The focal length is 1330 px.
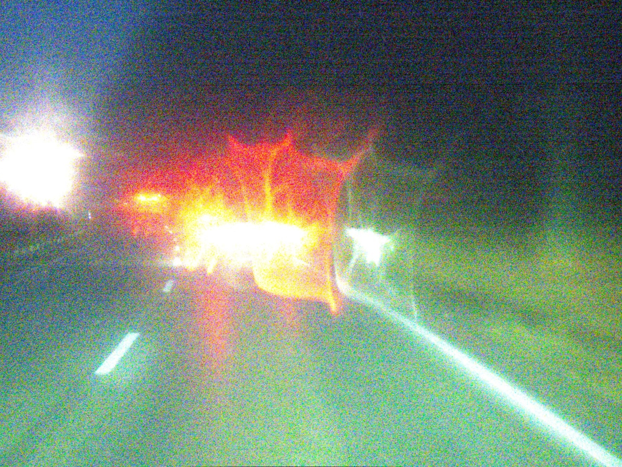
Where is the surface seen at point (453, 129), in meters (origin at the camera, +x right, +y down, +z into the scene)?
(4.32, -3.12, 40.37)

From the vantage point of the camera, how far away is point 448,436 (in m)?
9.17

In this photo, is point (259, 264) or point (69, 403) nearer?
point (69, 403)

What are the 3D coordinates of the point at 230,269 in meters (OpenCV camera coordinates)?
(-1.69, 0.75, 27.82)

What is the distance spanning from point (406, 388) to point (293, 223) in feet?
54.1

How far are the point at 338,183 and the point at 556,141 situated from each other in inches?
1547

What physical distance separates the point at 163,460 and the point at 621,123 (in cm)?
1900

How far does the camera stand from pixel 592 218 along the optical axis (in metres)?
23.8

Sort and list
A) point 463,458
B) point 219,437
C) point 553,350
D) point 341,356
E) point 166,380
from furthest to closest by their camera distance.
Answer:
point 341,356 → point 553,350 → point 166,380 → point 219,437 → point 463,458

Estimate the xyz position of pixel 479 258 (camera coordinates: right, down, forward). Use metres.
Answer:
(3.41, 0.50, 26.99)

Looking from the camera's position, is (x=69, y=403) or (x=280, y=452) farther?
(x=69, y=403)

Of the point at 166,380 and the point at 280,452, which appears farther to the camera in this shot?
the point at 166,380

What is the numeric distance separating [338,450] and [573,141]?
52.8ft

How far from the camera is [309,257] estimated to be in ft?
91.8

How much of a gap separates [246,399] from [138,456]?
7.61 ft

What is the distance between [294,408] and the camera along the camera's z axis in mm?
10482

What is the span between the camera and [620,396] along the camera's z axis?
10.1m

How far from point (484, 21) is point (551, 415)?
22560 millimetres

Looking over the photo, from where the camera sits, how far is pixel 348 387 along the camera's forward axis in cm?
1182

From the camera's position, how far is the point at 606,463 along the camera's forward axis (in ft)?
27.3

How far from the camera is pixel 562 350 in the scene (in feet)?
43.7

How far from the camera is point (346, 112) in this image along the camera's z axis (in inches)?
2475

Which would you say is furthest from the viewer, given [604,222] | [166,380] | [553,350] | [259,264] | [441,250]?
[441,250]
